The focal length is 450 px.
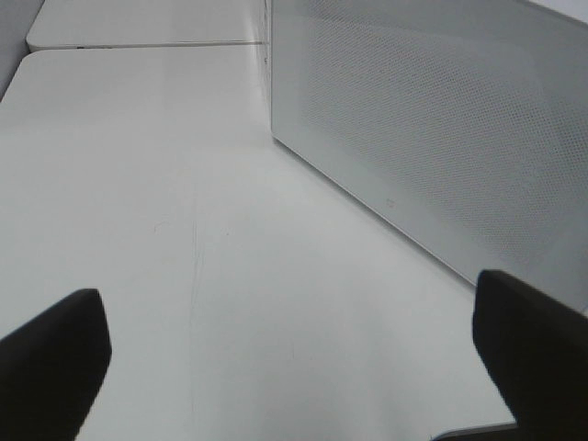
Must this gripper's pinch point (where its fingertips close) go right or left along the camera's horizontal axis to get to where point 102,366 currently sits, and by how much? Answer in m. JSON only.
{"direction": "left", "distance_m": 0.048}

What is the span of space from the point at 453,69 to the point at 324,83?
0.447ft

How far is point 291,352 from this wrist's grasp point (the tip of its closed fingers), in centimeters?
27.7

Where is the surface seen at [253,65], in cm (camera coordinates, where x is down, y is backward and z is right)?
(-19.9, -66.9, -5.8)

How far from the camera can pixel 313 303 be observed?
16.25 inches

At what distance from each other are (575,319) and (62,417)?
0.11 meters

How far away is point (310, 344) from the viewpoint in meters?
0.39

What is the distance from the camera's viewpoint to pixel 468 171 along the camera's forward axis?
0.36 m

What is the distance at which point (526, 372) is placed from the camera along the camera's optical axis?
9.9cm

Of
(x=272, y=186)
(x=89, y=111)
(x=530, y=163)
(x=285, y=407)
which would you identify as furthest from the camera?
(x=89, y=111)

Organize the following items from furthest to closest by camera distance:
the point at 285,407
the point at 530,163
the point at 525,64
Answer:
1. the point at 285,407
2. the point at 530,163
3. the point at 525,64

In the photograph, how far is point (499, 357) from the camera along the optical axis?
11.0 cm

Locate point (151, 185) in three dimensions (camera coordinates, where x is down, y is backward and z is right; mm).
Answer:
(-17, -504, -156)

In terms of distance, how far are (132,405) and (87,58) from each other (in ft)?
1.68

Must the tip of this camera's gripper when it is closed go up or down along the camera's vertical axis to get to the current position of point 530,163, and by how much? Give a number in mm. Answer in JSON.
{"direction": "up", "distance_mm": 57}

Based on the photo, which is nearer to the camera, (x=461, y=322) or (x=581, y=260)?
(x=581, y=260)

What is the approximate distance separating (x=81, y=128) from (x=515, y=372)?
570mm

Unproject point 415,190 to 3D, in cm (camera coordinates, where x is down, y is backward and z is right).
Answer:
(-0.9, -41.1, 11.2)

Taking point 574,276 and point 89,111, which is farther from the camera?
point 89,111

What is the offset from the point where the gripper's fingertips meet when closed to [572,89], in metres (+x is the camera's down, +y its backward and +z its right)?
(-0.097, -0.148, 0.165)

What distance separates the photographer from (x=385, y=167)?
42.5 centimetres

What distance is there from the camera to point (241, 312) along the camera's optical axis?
40.4 centimetres

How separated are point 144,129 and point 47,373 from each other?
508 mm

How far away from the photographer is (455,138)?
34.9cm

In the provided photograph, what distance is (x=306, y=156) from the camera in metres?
0.52

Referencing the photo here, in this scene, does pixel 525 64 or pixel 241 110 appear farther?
pixel 241 110

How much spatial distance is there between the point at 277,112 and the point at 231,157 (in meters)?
0.08
